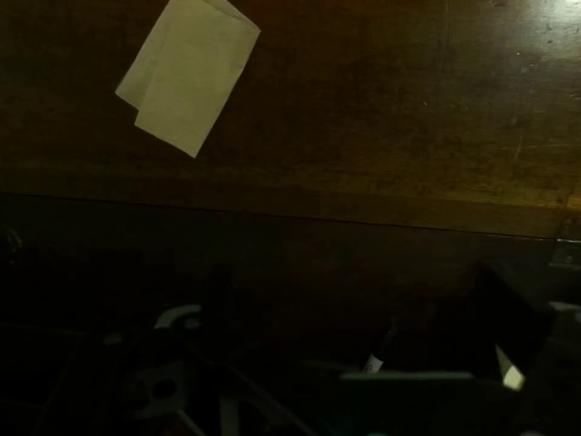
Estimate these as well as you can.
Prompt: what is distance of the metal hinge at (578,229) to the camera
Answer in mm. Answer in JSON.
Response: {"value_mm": 529}

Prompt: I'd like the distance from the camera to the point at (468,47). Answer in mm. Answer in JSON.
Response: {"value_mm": 473}

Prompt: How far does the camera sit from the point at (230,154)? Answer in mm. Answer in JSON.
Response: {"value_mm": 553}

